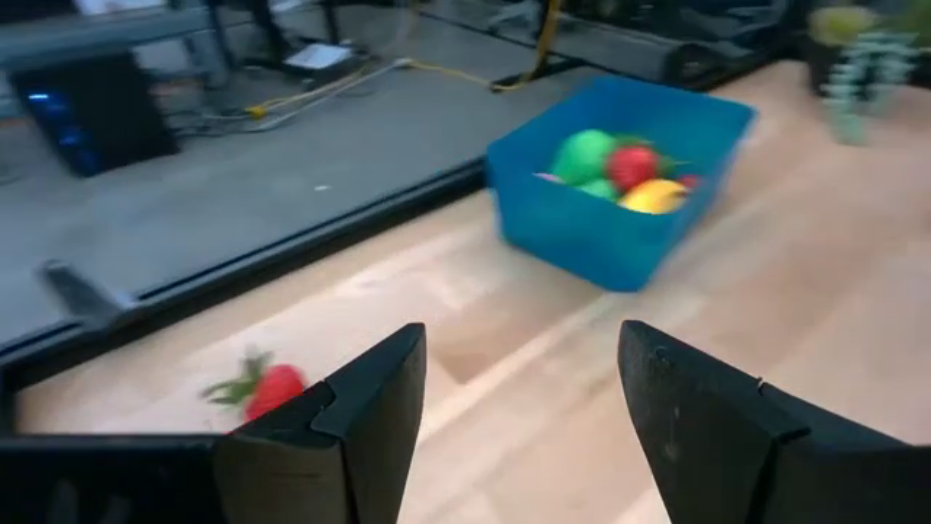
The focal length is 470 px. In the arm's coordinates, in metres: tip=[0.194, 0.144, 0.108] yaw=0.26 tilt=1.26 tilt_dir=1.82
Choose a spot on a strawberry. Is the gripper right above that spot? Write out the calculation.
Strawberry: pixel (266, 386)
Going straight down, the gripper lands: below the picture
Error right in the picture ~ -0.101 m
Error up in the picture ~ 0.060 m
Picture right, in the arm's axes = (cos(yaw), sin(yaw)) = (cos(0.26), sin(0.26)) = (0.966, 0.257)
Picture up, in the arm's axes = (-sin(yaw), cos(yaw)) = (-0.257, 0.966)
Move = error right * picture right + error up * picture up = -0.101 * (0.966, 0.257) + 0.060 * (-0.257, 0.966) = (-0.113, 0.032) m
Goal = tip + move = (0.194, 0.144) + (-0.113, 0.032) = (0.081, 0.176) m
Length of the move = sqrt((-0.113)**2 + 0.032**2) = 0.117 m
Lined up (within 0.02 m)? 0.117 >= 0.02, so no
